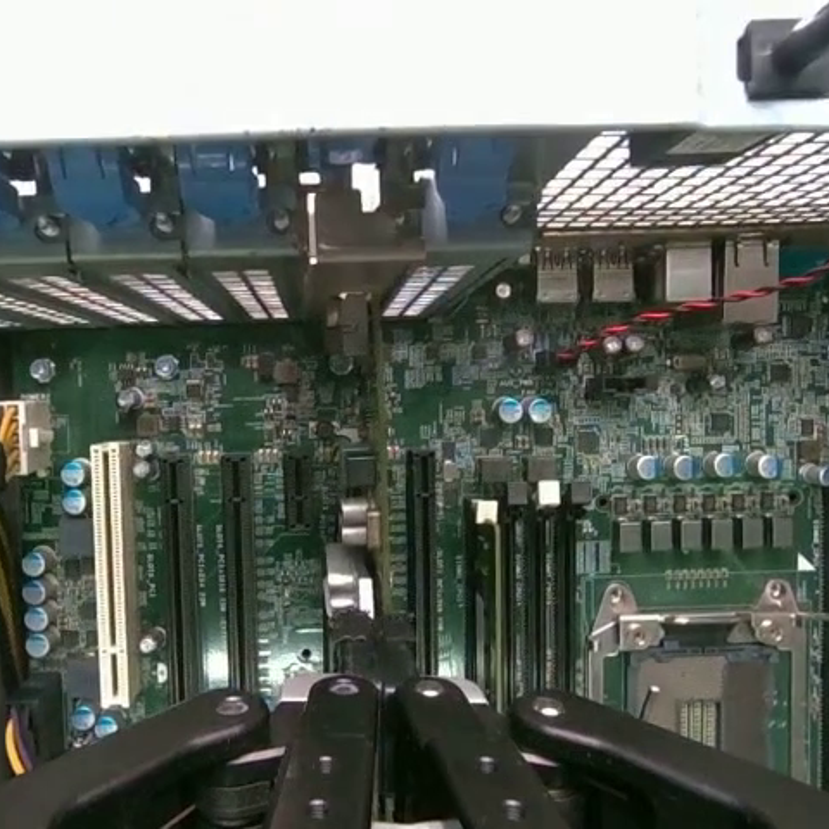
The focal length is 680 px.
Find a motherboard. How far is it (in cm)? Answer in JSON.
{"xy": [591, 522], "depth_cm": 23.2}
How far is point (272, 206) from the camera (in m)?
0.119
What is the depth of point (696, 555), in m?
0.232
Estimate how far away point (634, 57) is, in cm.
7.9
